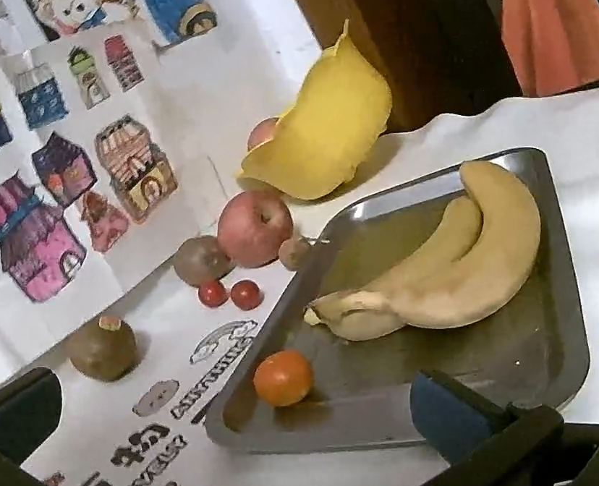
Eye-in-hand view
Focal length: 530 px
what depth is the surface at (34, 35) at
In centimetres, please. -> 47 centimetres.
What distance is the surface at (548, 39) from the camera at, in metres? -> 0.79 metres.
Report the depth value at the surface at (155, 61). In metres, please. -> 0.59 metres.
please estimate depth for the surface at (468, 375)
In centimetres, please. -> 26 centimetres.
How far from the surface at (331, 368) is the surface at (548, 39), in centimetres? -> 75 centimetres.
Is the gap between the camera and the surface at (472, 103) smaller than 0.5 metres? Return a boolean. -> False
